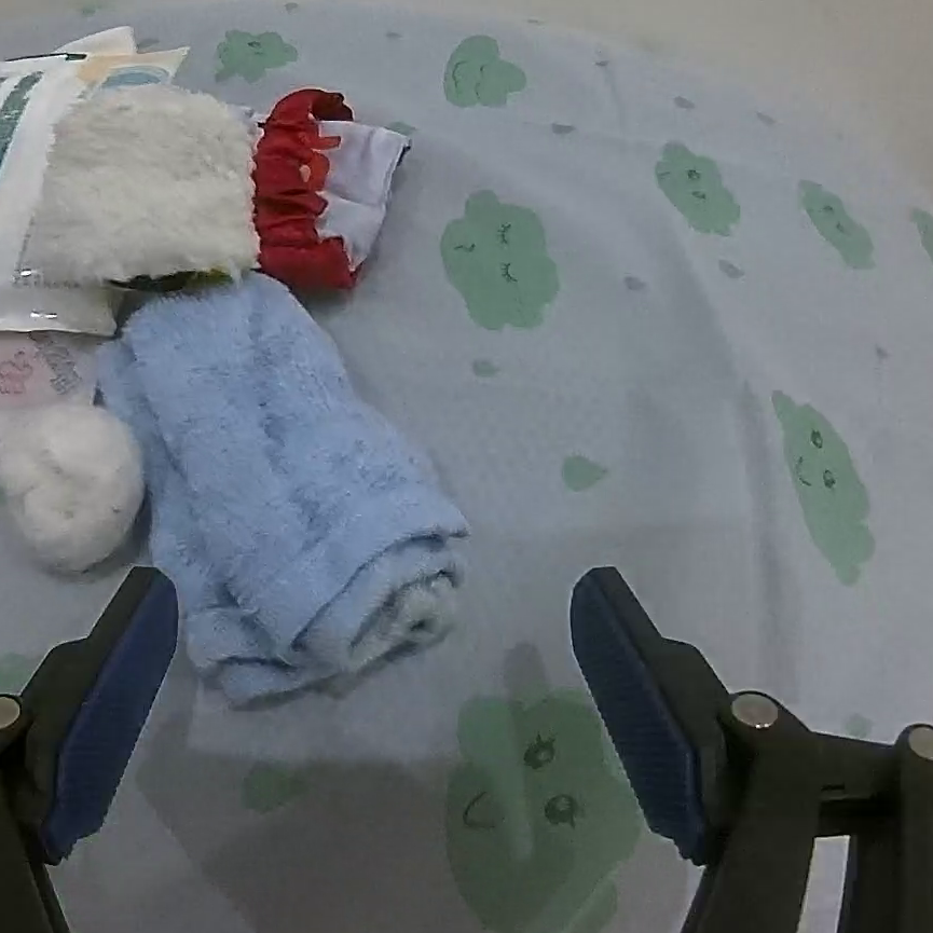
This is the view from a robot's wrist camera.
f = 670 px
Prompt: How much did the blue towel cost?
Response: The photo can't show what the towel cost, so I can't tell.

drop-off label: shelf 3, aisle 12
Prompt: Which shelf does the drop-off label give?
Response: The label gives shelf 3.

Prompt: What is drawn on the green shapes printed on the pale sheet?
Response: Simple little faces with eyes and mouths are drawn on them.

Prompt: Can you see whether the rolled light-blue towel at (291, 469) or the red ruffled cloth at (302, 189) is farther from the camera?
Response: red ruffled cloth

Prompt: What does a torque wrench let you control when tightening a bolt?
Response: The tightening torque

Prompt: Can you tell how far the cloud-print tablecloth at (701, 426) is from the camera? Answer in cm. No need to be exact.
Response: 19

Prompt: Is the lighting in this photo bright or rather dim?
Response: The lighting is rather dim and muted.

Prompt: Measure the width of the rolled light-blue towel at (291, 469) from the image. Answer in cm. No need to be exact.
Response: 6

